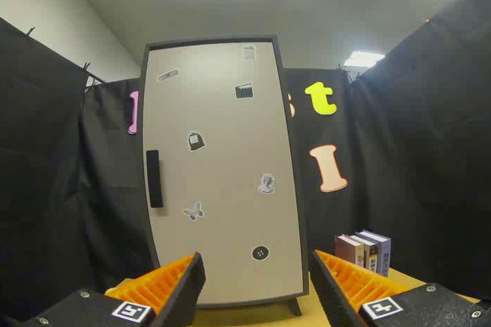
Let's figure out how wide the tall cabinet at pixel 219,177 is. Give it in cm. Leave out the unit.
33.3
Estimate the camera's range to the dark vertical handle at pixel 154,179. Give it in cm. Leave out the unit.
46.0
